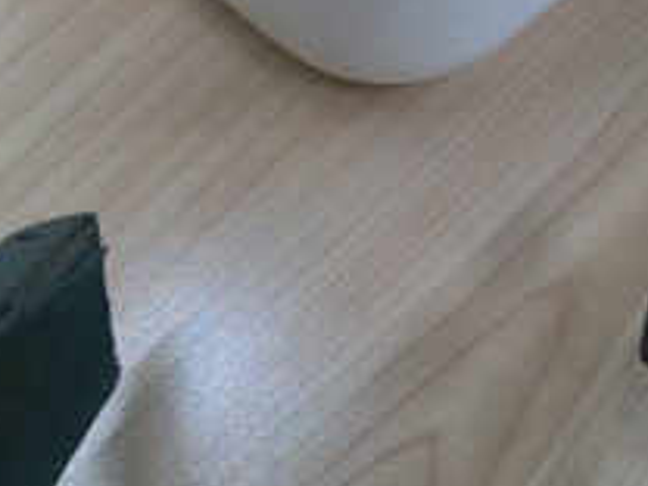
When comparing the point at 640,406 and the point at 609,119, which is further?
the point at 609,119

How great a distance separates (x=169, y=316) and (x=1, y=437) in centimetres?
5.2

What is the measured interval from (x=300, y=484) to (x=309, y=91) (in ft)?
0.261

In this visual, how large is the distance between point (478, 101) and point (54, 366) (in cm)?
10.2

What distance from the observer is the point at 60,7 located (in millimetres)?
152

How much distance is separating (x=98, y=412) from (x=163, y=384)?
0.041ft

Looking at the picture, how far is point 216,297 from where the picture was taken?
0.408 feet

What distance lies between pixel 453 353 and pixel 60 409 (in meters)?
0.067

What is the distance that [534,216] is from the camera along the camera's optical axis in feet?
0.441

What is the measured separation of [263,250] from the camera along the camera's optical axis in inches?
5.06

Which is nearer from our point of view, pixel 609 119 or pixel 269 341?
pixel 269 341

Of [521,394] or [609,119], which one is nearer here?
[521,394]

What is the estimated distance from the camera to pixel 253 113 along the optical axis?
14.2 cm

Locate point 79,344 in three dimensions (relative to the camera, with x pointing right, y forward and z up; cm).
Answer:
(-3.2, 9.0, -1.3)

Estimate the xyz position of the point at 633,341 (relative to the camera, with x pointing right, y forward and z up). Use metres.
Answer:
(0.058, 0.124, -0.018)

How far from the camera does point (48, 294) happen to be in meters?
0.081

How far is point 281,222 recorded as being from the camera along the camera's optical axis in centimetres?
13.1

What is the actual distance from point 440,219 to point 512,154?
0.89 inches

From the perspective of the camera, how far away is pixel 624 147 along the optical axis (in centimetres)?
14.2

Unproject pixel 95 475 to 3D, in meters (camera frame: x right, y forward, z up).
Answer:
(-0.037, 0.110, -0.038)

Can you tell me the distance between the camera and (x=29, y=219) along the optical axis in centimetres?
12.9
